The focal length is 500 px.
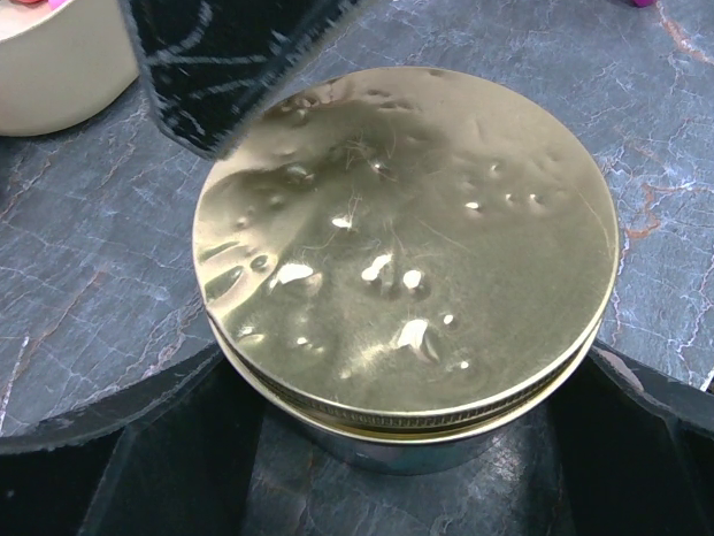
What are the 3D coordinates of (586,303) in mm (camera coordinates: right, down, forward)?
(39, 6, 80)

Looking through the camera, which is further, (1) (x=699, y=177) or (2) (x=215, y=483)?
(1) (x=699, y=177)

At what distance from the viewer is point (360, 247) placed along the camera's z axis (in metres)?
0.089

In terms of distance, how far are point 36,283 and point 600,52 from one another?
0.236 meters

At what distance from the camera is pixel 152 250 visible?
0.178 meters

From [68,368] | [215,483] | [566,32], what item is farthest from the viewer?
[566,32]

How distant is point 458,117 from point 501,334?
5.0 cm

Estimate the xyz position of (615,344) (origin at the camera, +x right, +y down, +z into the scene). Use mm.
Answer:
(79, 23, 144)

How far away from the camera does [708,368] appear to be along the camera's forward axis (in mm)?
136

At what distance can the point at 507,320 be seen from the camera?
0.080m

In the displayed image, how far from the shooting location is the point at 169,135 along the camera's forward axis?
0.298 ft

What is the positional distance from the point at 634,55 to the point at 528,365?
192 mm

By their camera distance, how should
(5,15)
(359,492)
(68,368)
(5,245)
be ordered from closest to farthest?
(359,492), (68,368), (5,245), (5,15)

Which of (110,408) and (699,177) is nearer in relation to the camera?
(110,408)

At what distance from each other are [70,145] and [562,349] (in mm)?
202

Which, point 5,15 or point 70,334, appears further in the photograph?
point 5,15

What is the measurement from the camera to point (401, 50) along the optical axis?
0.218m

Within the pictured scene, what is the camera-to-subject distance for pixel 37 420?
15.3 cm

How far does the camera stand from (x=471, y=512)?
0.126 meters

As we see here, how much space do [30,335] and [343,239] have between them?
12.7cm

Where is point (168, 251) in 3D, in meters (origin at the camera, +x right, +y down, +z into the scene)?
(-0.063, -0.006, 0.177)

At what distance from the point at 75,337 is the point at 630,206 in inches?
7.45

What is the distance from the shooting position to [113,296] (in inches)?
6.71
